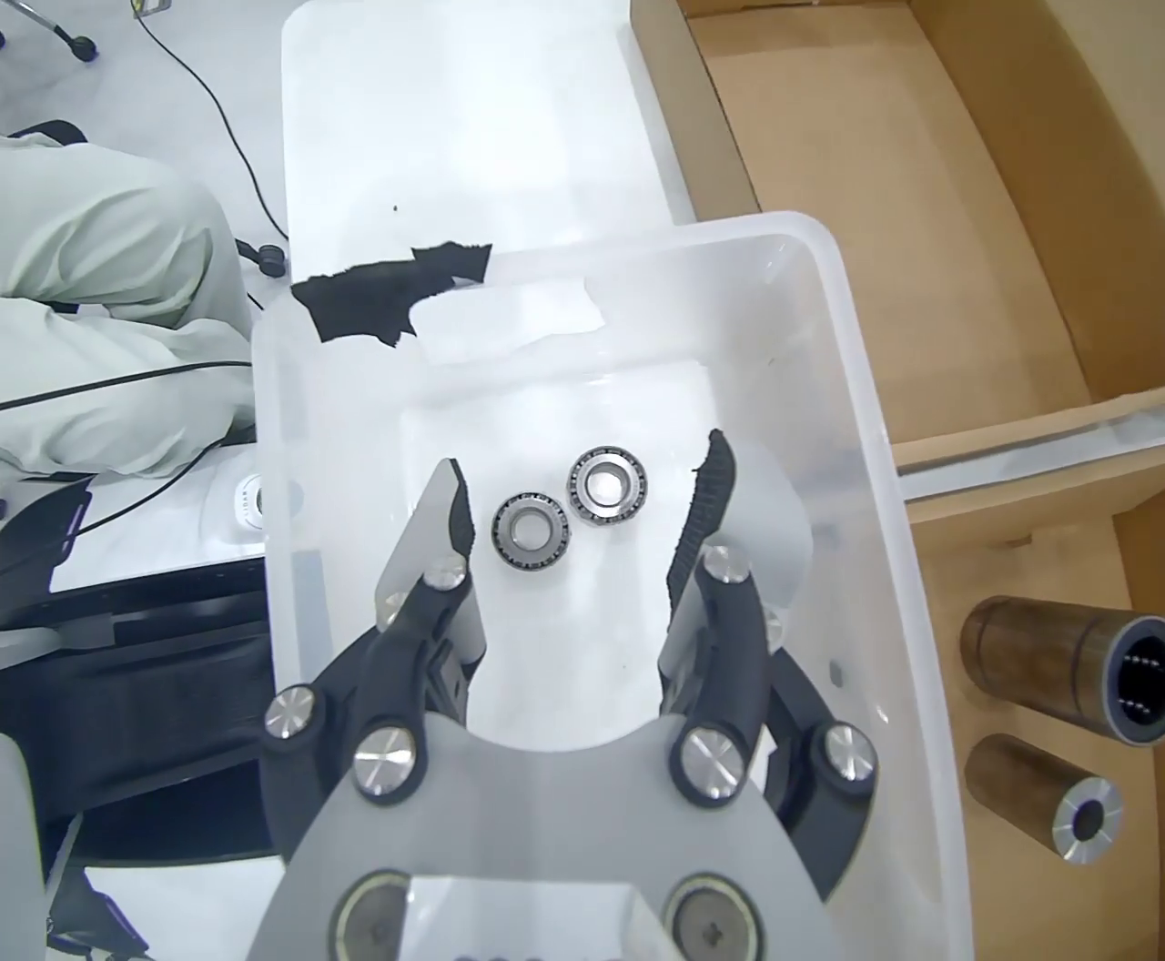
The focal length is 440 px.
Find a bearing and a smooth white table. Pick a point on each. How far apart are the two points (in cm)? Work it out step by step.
Bearing: at (531, 530), depth ~ 21.3 cm
Smooth white table: at (455, 118), depth ~ 26.2 cm
Gap in the image plane ~ 25.2 cm
Depth gap = 26.2 - 21.3 = 4.9 cm
Straight-line distance = sqrt(gap in the image plane**2 + depth gap**2) = sqrt(25.2**2 + 4.9**2) = 25.7 cm
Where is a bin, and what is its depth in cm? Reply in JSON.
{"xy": [856, 384], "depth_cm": 13.1}
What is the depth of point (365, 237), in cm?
25.1
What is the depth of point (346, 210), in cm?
25.5
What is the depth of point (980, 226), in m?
0.235
